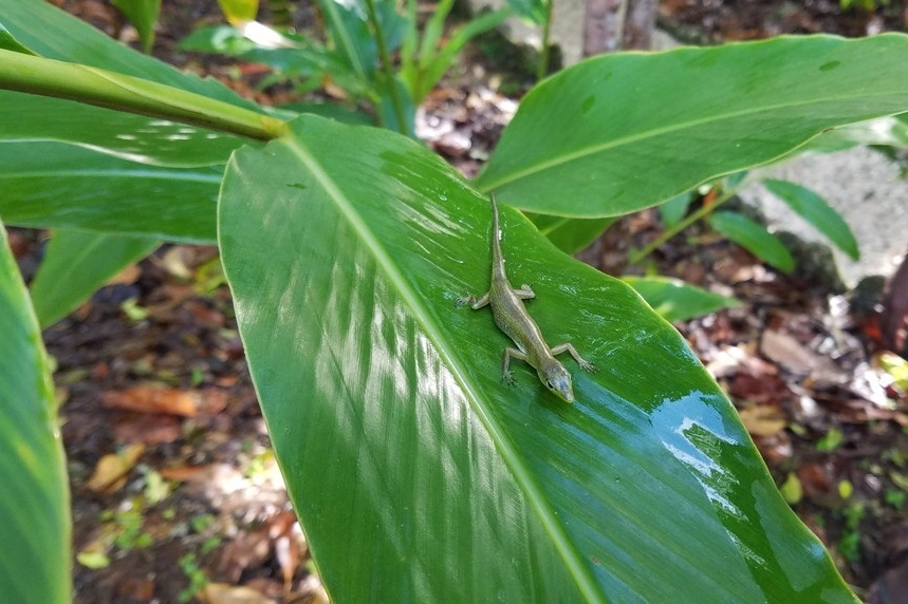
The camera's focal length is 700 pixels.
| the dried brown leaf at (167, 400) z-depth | 69 centimetres |
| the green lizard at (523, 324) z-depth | 36 centimetres |
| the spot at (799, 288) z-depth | 87 centimetres |
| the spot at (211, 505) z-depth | 62 centimetres |
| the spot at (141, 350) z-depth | 74 centimetres |
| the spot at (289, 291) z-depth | 29 centimetres |
